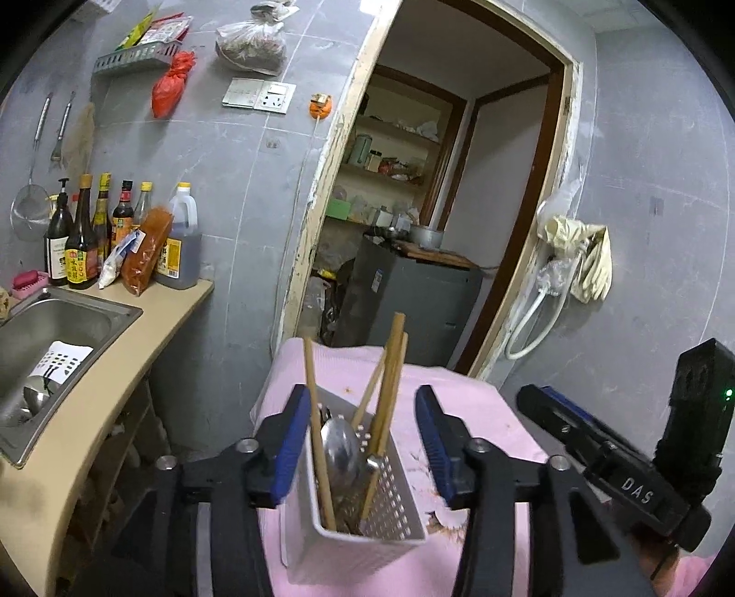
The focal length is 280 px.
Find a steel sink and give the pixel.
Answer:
(51, 340)

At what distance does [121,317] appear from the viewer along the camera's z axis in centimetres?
39.6

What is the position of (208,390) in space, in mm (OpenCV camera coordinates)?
(-508, 231, 812)

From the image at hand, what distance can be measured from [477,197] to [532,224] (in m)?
0.763

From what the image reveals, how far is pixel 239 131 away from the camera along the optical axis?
524 millimetres

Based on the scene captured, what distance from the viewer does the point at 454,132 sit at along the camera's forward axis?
1.641m

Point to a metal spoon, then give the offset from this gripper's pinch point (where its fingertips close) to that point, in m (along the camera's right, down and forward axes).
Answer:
[340,448], offset (-0.016, 0.056, 0.055)

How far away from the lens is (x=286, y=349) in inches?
20.52

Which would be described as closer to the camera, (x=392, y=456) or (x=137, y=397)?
(x=392, y=456)

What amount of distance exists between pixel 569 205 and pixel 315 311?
1440mm

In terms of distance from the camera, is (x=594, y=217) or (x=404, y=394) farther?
(x=594, y=217)

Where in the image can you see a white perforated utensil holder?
(368, 515)

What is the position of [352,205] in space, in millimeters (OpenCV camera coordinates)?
(-79, -819, 1907)

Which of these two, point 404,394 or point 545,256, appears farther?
point 545,256

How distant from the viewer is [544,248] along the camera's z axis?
2.579ft

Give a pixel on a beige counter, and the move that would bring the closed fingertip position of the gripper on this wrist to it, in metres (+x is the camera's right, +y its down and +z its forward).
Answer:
[138, 368], offset (-0.337, 0.037, 0.191)

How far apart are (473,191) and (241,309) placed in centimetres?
147.1

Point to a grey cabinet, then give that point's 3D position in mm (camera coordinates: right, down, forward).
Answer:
(414,299), at (221, -90, 1212)

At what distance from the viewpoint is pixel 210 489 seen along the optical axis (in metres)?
0.061

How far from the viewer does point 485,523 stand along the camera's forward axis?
0.158 feet

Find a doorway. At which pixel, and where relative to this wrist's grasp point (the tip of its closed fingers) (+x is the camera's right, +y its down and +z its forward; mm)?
(437, 207), offset (527, -839, 1726)

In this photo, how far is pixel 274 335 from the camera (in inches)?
30.88

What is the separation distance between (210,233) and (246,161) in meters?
0.204
